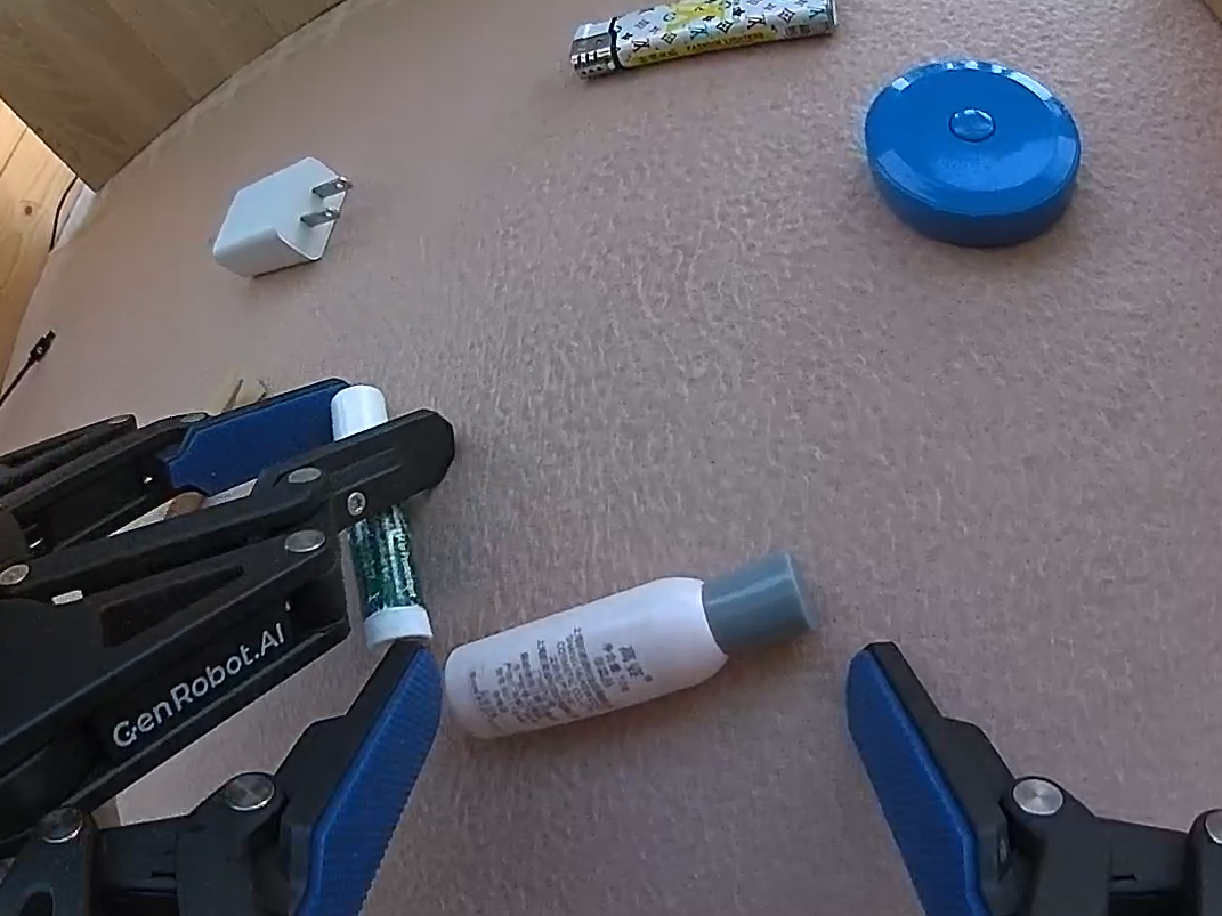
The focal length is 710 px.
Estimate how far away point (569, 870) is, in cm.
12.9
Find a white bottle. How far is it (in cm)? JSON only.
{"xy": [633, 646], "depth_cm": 12.1}
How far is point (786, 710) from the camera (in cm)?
12.3
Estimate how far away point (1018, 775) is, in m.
0.102
